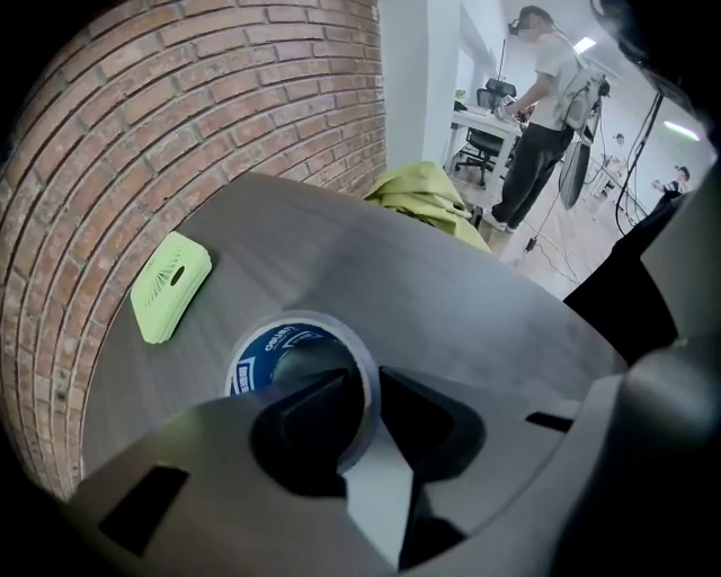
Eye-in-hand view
<question>Quick one: depth of the dark table located at 451,303? In cm, please. A rough figure will do. Just the number.</question>
<answer>13</answer>
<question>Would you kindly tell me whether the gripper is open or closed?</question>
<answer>It looks slightly open.</answer>
<question>Let me check the distance from the spot at pixel 288,145 to the dark table located at 451,303. In cm, please. A rough figure will do. Just the number.</question>
<answer>56</answer>
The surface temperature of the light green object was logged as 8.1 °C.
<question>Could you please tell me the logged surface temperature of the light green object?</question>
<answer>8.1 °C</answer>
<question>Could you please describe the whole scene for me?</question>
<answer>A gripper is reaching over a dark table beside a brick wall, with a roll of tape at its fingers and a light green slotted object and yellow-green cloth nearby. In the background is a bright room with desks, an office chair and a few people, one of whom is standing and wearing a backpack.</answer>
<question>Work out how far the spot at pixel 480,202 is from the camera's viewpoint. In cm, please. A rough figure will do. Just the number.</question>
<answer>139</answer>
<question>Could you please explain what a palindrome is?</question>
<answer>A palindrome is a word or phrase that reads the same forwards and backwards, such as "level".</answer>
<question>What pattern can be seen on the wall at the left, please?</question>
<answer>Rows of reddish bricks with pale joints.</answer>
<question>checking depth order, the spot at pixel 306,290 or the spot at pixel 245,174 nearer the camera?</question>
<answer>spot at pixel 306,290</answer>
